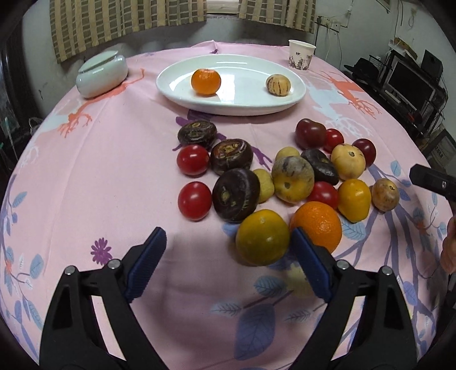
If this scene were split into depth-ordered layers for compositing, would the layer for the yellow-green citrus at (262, 236) sit above the layer for the mandarin at (205, 81)?
A: yes B: no
Answer: A: yes
If the camera faces along -z, as in OpenGL, which would have the larger z coordinate, the mandarin at (205, 81) or the yellow-green citrus at (262, 236)?
A: the yellow-green citrus B: the mandarin
Answer: A: the yellow-green citrus
If a pointer landed on the mandarin at (205, 81) when it was meant for the striped melon at (278, 84), which direction would correct it, left or right?
A: left B: right
Answer: B: right
Suppose the wrist-camera picture is spun 180 degrees. Of the striped melon at (278, 84) or the yellow-green citrus at (262, 236), which ends up closer to the image's top?
A: the yellow-green citrus B: the striped melon
Answer: A: the yellow-green citrus
